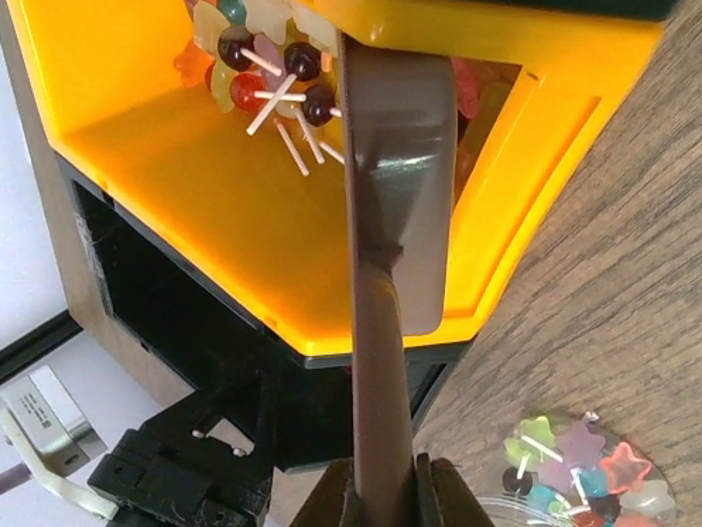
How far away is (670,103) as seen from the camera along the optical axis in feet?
0.48

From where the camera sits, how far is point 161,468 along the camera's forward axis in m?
0.23

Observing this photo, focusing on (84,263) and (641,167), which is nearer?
(641,167)

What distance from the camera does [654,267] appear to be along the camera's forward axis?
175 millimetres

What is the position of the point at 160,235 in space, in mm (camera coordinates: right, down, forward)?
(-71, -10, 211)

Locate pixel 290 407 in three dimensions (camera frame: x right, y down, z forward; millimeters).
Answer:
(-33, 78, 296)

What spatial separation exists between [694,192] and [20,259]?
0.66 meters

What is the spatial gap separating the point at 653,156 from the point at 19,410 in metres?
0.28

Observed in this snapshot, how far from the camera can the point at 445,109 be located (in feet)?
0.34

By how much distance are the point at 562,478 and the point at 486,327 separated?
0.254 ft

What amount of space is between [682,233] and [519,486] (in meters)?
0.16

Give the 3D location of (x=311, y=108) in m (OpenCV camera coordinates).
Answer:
(-0.015, -0.058, 0.211)

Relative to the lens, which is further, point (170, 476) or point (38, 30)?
point (170, 476)

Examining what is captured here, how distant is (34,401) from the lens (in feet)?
0.85

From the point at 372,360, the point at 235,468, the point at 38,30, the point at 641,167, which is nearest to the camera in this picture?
the point at 372,360

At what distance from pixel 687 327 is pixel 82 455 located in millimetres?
265

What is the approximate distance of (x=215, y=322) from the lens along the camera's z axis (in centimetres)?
32.1

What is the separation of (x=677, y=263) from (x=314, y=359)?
0.406ft

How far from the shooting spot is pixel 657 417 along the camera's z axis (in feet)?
0.68

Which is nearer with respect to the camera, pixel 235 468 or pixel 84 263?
pixel 235 468

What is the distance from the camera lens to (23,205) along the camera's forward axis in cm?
57.4

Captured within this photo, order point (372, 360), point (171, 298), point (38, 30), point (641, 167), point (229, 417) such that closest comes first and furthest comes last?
1. point (372, 360)
2. point (641, 167)
3. point (38, 30)
4. point (229, 417)
5. point (171, 298)

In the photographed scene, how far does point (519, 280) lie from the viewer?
0.708 ft
